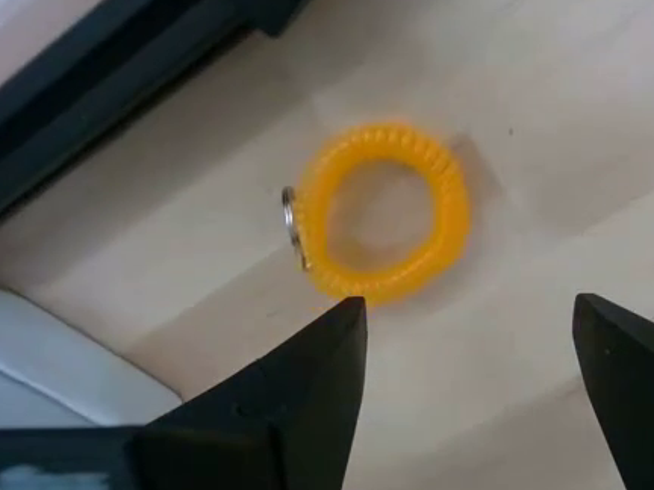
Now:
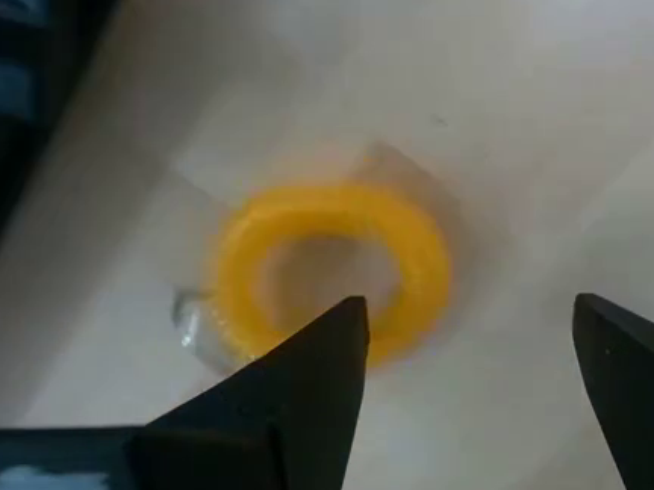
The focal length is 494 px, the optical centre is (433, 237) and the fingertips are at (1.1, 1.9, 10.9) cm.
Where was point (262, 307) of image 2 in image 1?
[329, 226]
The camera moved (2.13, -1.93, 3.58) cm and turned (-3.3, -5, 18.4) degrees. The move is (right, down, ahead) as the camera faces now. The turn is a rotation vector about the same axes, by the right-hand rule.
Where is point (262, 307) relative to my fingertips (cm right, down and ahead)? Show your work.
Same point in image 1: (329, 226)
Lens distortion: small
Without the rotation = (329, 226) rotated by (3.3, 5, -18.4) degrees = (370, 224)
Parallax in x = 370 - 262 = 108 px
Pixels from centre = 370 - 433 = -63 px
Depth = (focal length · move right - pixels from centre · move ahead) / parallax = (494 · 2.13 - (-63) · 3.58) / 108 = (1052.22 - (-225.54)) / 108 = 1277.76 / 108 = 11.8 cm
Right of the camera = (x - centre x) · depth / focal length = (262 - 433) · 11.8 / 494 = -4.1 cm
Down from the camera = (y - centre y) · depth / focal length = (307 - 237) · 11.8 / 494 = 1.7 cm
Offset = (right, down, depth) - fingertips = (-4.1, 1.7, 11.8) - (1.1, 1.9, 10.9) = (-5.2, -0.2, 0.9) cm
Between the fingers? no
